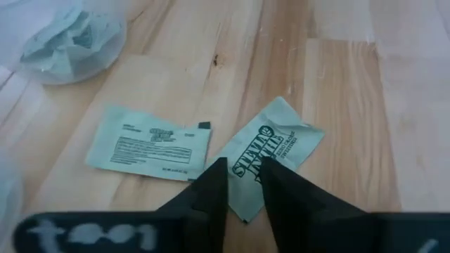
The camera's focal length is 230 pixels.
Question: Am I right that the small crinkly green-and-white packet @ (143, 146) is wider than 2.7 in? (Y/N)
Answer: N.

